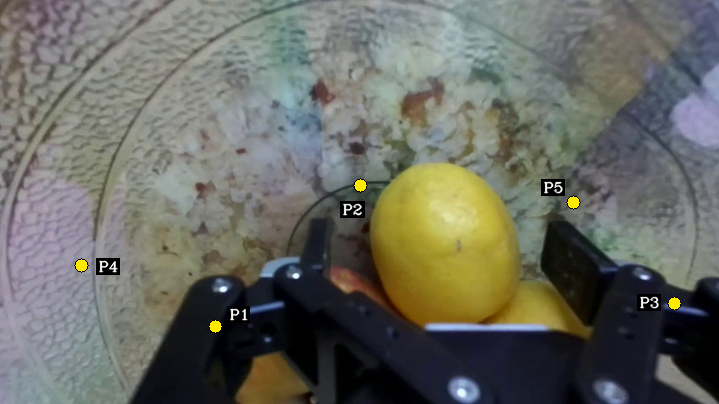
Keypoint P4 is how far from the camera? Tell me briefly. It's roughly 20.4 centimeters from the lens.
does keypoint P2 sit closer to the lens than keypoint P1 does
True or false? False.
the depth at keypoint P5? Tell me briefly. Roughly 19.1 centimeters.
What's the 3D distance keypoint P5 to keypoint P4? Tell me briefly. roughly 23.9 centimeters
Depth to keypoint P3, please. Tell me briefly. About 11.3 centimeters.
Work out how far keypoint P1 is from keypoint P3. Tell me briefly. Roughly 12.0 centimeters.
